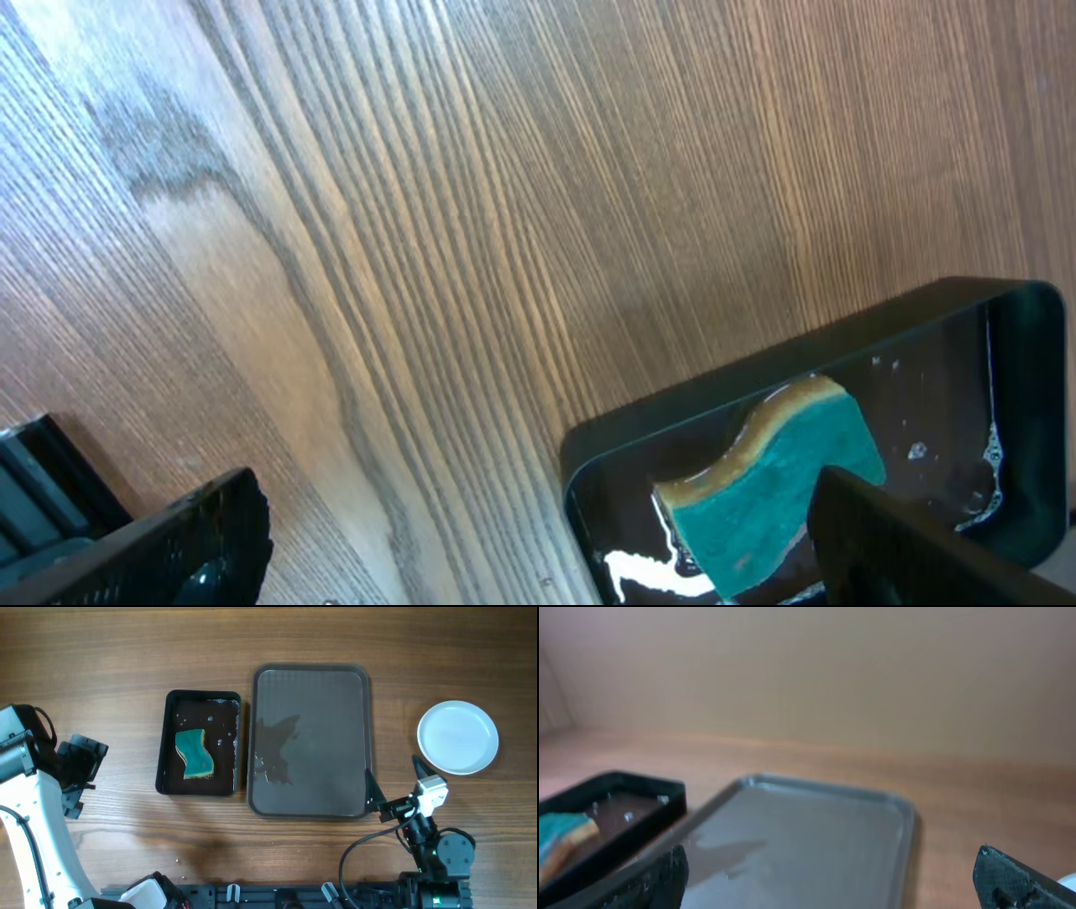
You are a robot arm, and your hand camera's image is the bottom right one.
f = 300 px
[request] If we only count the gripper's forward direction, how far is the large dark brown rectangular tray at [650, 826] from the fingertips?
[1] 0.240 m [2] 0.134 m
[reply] [1]
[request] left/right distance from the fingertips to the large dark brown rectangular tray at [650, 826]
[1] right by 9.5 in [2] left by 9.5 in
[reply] [2]
